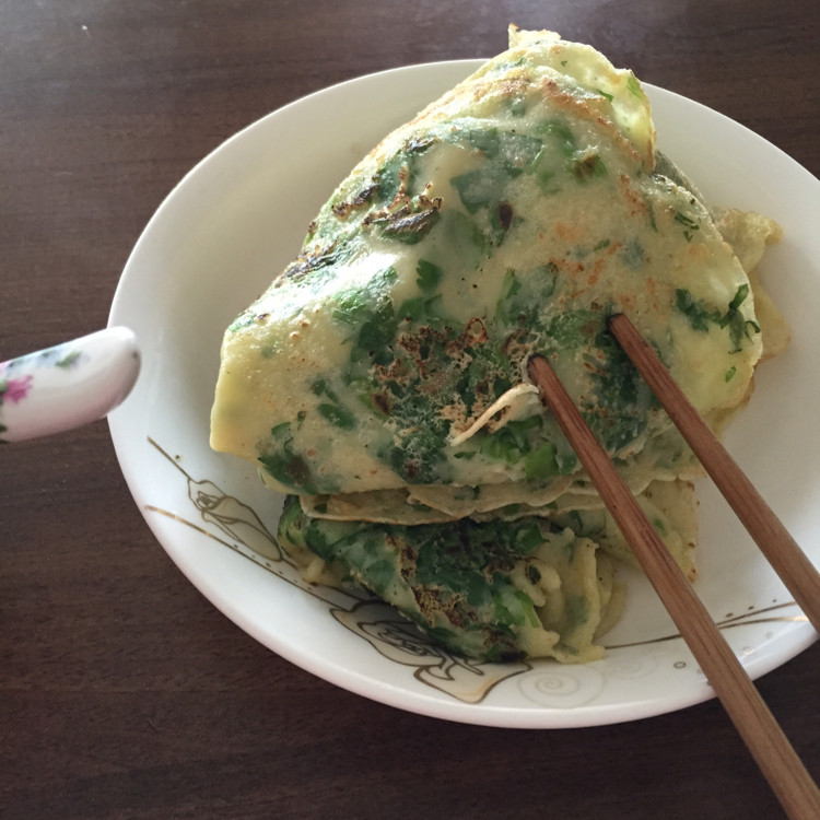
In the real world, how wide is the folded pancake near (469,321)? No need to be exact.
Roughly 14 cm.

